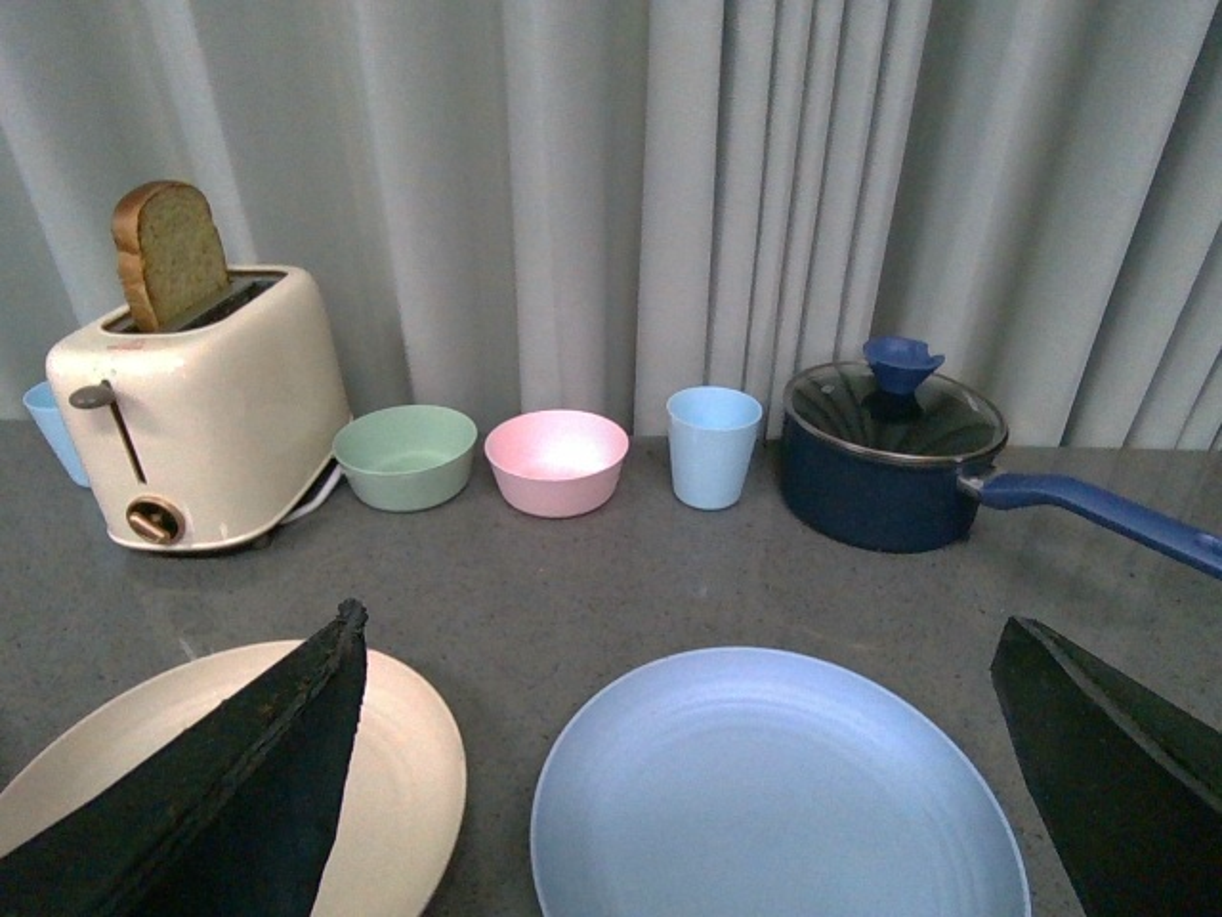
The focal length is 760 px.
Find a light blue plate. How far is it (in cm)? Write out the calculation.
Location: (772, 801)
Opposite edges: (539, 782), (986, 782)
Span in the image = 986 - 539 = 447 px
Actual span ≈ 22.0 cm
Depth = focal length · actual span / span in the image = 760 · 22.0 / 447 = 37.4 cm
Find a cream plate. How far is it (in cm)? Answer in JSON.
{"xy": [413, 755], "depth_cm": 39.3}
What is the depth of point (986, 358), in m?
0.707
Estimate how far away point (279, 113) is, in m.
0.614
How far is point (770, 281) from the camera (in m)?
0.644
